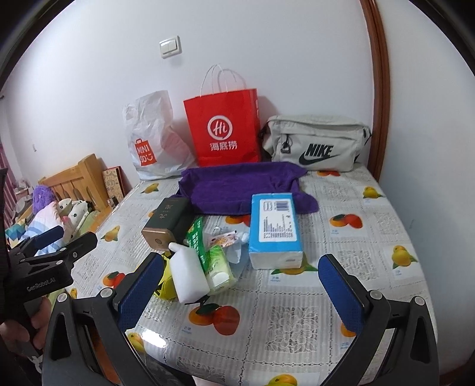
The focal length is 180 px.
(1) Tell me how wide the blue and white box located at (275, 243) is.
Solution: Around 8.6 centimetres
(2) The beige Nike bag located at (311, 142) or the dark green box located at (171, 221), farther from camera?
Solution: The beige Nike bag
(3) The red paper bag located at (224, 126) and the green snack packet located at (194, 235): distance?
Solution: Around 38.2 centimetres
